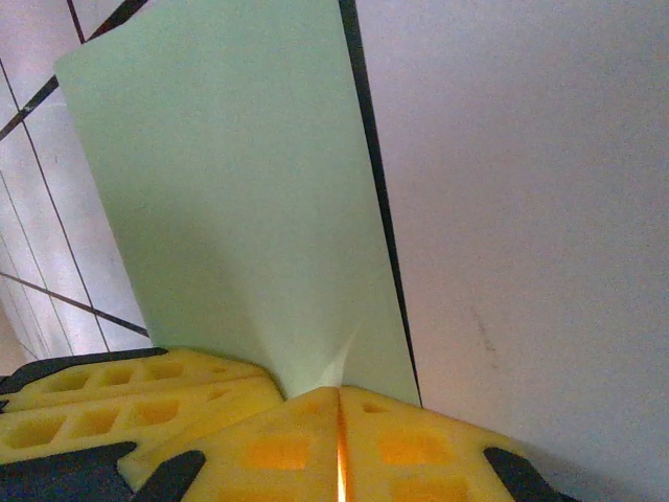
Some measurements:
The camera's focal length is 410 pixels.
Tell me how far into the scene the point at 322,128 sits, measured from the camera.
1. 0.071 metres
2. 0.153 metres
1
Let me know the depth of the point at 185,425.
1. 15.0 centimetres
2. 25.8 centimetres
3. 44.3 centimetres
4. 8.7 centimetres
4
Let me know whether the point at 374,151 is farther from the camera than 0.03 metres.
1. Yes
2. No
1
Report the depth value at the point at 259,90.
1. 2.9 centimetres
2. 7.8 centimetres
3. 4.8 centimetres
2
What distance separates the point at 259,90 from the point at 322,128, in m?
0.017 metres
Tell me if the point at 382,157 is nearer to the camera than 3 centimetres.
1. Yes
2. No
2
